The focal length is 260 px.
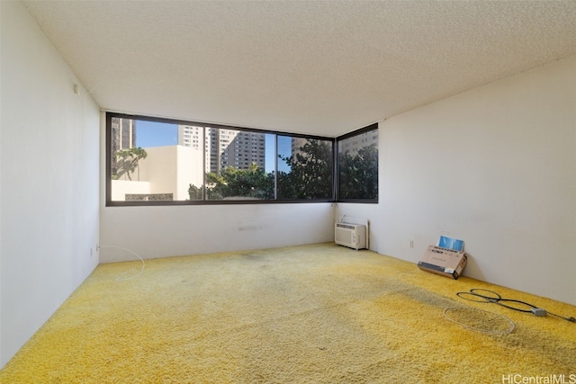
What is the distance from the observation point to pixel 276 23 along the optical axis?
6.68ft

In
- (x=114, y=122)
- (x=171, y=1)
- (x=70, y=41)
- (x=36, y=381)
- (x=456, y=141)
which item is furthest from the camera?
(x=114, y=122)

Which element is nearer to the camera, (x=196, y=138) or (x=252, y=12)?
(x=252, y=12)

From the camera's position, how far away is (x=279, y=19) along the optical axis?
1.98m

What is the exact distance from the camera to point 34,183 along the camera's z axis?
1965 mm

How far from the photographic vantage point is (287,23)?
2.04 metres

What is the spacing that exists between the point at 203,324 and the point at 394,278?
2.34 meters

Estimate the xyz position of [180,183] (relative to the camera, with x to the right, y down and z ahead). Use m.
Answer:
(-1.89, -0.14, 4.65)

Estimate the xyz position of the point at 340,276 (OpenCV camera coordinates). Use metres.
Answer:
(0.67, 1.08, 3.39)

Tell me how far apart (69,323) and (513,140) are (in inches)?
181

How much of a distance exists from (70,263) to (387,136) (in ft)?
15.3

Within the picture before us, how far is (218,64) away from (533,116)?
3287mm

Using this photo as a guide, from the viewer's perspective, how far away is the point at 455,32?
2.15m

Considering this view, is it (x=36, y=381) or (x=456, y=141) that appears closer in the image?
(x=36, y=381)

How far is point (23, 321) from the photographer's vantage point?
1806 mm

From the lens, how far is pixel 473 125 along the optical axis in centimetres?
328

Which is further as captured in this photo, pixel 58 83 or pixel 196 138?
pixel 196 138

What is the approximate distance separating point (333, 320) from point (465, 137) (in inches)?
112

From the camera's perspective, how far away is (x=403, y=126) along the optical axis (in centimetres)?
425

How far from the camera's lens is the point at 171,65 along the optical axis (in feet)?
8.79

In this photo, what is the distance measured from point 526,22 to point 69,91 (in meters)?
4.07

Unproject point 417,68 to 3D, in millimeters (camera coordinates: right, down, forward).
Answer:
(1346, -1285, 2760)

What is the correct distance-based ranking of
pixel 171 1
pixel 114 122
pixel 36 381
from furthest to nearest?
pixel 114 122
pixel 171 1
pixel 36 381
